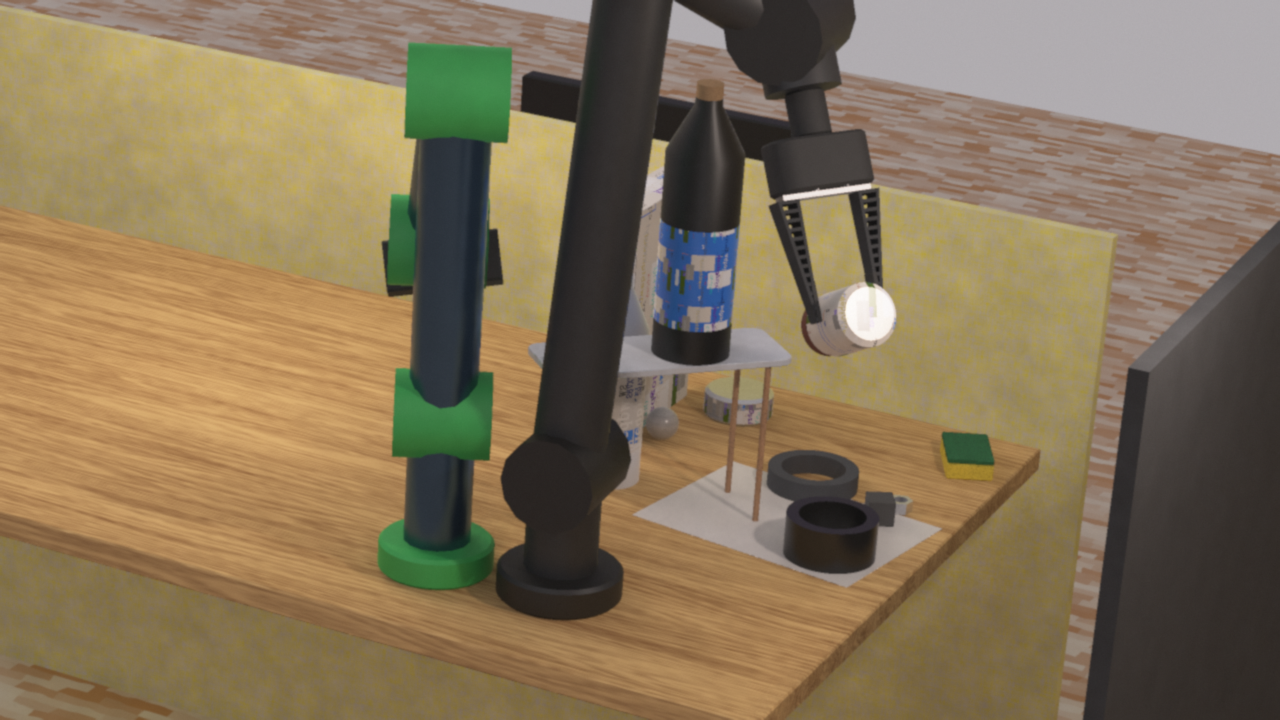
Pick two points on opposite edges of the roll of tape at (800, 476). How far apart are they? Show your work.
True span: about 10.7 cm
Opposite edges: (767, 476), (858, 476)
Span in the image = 858 - 767 = 91 px
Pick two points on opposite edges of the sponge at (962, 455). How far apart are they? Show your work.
True span: about 6.2 cm
Opposite edges: (941, 454), (993, 458)
Span in the image = sqrt((993 - 941)^2 + (458 - 454)^2) = 52 px
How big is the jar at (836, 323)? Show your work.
True span: about 10.0 cm
Opposite edges: (803, 335), (893, 305)
Span in the image = sqrt((893 - 803)^2 + (335 - 305)^2) = 95 px
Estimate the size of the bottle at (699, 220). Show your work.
True span: about 31.8 cm
Opposite edges: (688, 364), (711, 79)
Span in the image = sqrt((711 - 688)^2 + (364 - 79)^2) = 286 px
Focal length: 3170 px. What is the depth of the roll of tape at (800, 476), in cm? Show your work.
Distance = focal length * true span / span in the image = 3170 * 10.7 / 91 = 372.7 cm
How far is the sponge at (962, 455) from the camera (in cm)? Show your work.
Distance = focal length * true span / span in the image = 3170 * 6.2 / 52 = 378.0 cm
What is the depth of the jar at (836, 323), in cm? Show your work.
Distance = focal length * true span / span in the image = 3170 * 10.0 / 95 = 333.7 cm
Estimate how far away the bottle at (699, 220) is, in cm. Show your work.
Distance = focal length * true span / span in the image = 3170 * 31.8 / 286 = 352.5 cm
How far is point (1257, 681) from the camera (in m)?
3.595
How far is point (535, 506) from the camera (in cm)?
330.3
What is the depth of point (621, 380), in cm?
361.7
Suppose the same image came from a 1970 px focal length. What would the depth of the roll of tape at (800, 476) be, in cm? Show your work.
Distance = focal length * true span / span in the image = 1970 * 10.7 / 91 = 231.6 cm
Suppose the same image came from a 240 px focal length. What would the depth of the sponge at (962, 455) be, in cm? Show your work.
Distance = focal length * true span / span in the image = 240 * 6.2 / 52 = 28.6 cm
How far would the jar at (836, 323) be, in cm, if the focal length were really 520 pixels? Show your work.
Distance = focal length * true span / span in the image = 520 * 10.0 / 95 = 54.7 cm
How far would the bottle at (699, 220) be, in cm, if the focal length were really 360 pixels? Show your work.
Distance = focal length * true span / span in the image = 360 * 31.8 / 286 = 40.0 cm
